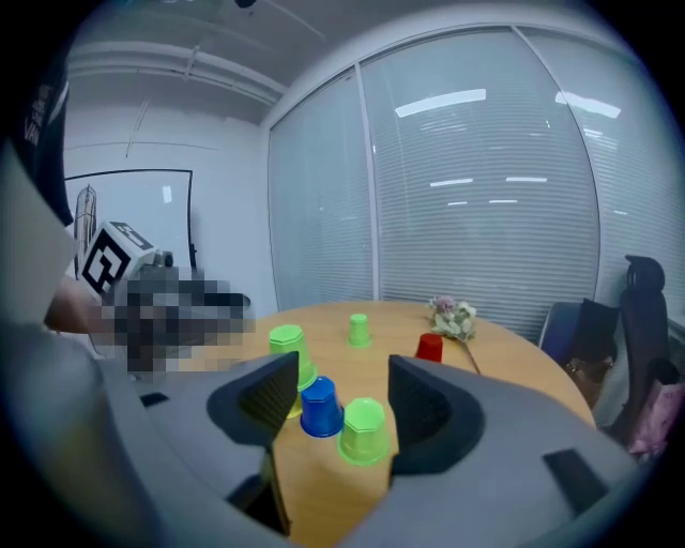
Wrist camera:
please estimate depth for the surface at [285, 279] 141.3 cm.
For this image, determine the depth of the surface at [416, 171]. 66.6 cm.
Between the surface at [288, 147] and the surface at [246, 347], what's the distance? 154.2 cm.
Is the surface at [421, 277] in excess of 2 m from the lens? No.
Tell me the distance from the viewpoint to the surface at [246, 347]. 41.7 cm.
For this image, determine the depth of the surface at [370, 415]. 15.0 cm.
